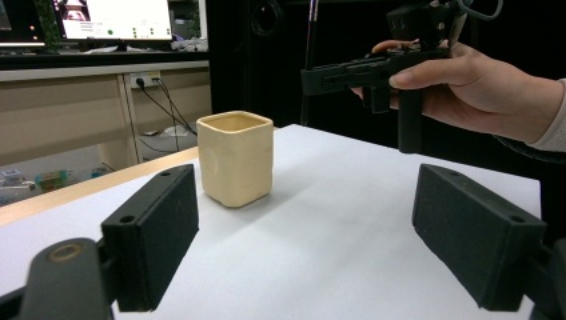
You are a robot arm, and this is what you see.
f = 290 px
depth of the spot at [39, 118] relative to the cup at [236, 159], how much more
=> Roughly 92.1 cm.
So how far away from us is the spot at [335, 296] in this picture?
=> Roughly 26.0 cm.
Between the spot at [294, 170] and the spot at [52, 163], how much farther out is the latter?
=> Roughly 130.2 cm.
